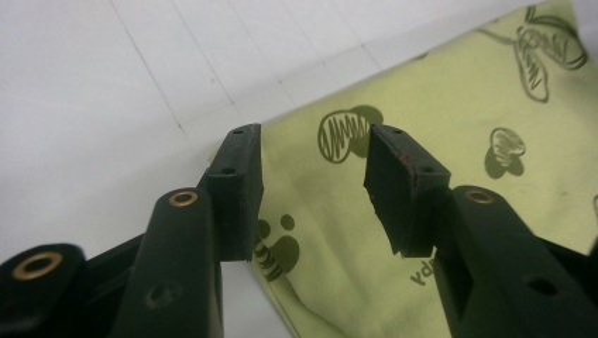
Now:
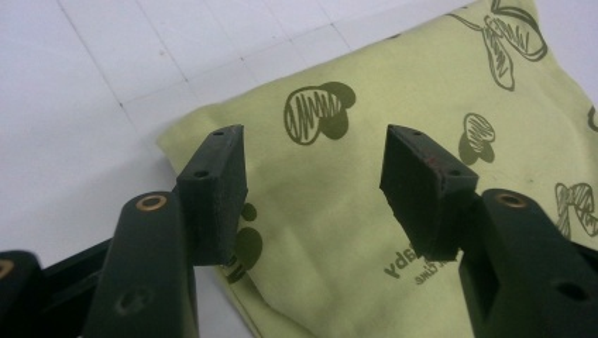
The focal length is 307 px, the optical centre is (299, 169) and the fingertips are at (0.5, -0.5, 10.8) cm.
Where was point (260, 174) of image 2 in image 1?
[297, 188]
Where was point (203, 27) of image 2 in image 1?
[247, 56]
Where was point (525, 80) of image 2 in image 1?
[561, 91]
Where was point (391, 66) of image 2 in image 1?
[417, 86]
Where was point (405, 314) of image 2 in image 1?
[430, 319]
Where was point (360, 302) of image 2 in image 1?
[387, 305]
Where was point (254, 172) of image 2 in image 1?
[291, 186]
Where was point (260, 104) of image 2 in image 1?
[296, 126]
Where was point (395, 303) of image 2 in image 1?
[420, 308]
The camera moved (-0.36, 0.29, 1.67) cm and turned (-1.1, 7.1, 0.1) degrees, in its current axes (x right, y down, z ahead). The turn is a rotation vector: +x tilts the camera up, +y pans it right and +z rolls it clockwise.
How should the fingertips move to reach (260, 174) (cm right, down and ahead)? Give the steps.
Same point in image 1: (297, 188)
Lens distortion: small
Without the rotation = (297, 188) rotated by (1.1, -7.1, -0.1) degrees = (259, 182)
Shift in y = 182 − 174 = 8 px, too small to triangulate
Estimated depth ≈ 12.3 cm
Right of the camera = (x − centre x) × depth ÷ focal length = (260 − 299) × 12.3 ÷ 307 = -1.6 cm
Down from the camera = (y − centre y) × depth ÷ focal length = (174 − 169) × 12.3 ÷ 307 = 0.2 cm
Offset = (right, down, depth) − fingertips = (-1.6, 0.2, 12.3) − (0.5, -0.5, 10.8) = (-2.1, 0.7, 1.5) cm
Would closing now pinch that exact spot? maybe
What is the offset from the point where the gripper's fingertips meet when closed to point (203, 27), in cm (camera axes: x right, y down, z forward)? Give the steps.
Same point in image 1: (247, 56)
Lens distortion: small
Without the rotation = (247, 56) rotated by (1.1, -7.1, -0.1) degrees = (206, 46)
Shift in y = 46 − 27 = 19 px
Pixels from centre = 46 − 169 = -123 px
Depth = (focal length × move down − pixels from centre × move ahead) ÷ shift = (307 × 0.29 − (-123) × 1.67) ÷ 19 = (89.03 − (-205.41)) ÷ 19 = 294.44 ÷ 19 = 15.5 cm
Right of the camera = (x − centre x) × depth ÷ focal length = (203 − 299) × 15.5 ÷ 307 = -4.8 cm
Down from the camera = (y − centre y) × depth ÷ focal length = (27 − 169) × 15.5 ÷ 307 = -7.2 cm
Offset = (right, down, depth) − fingertips = (-4.8, -7.2, 15.5) − (0.5, -0.5, 10.8) = (-5.3, -6.7, 4.7) cm
Would closing now pinch that exact spot? no
